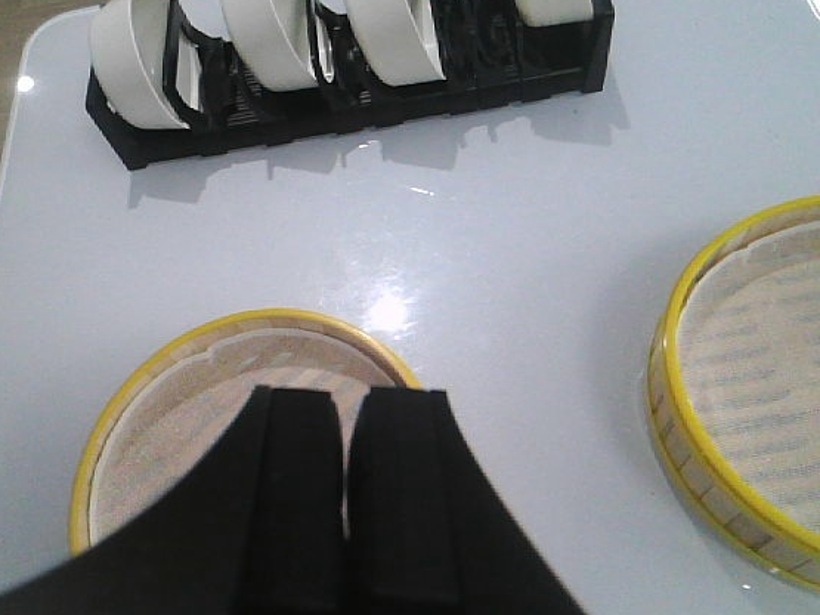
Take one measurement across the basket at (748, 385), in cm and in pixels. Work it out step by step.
Physical span ≈ 18.1 cm
Opposite edges: (733, 226), (733, 546)
Span in the image = 546 - 226 = 320 px
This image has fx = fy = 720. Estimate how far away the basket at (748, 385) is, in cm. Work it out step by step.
Distance from the camera = focal length * physical span / span in the image = 720 * 18.1 / 320 = 40.7 cm
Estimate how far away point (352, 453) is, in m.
0.105
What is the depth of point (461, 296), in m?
0.518
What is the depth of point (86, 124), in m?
0.666
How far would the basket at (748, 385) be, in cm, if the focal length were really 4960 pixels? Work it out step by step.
Distance from the camera = focal length * physical span / span in the image = 4960 * 18.1 / 320 = 280.6 cm
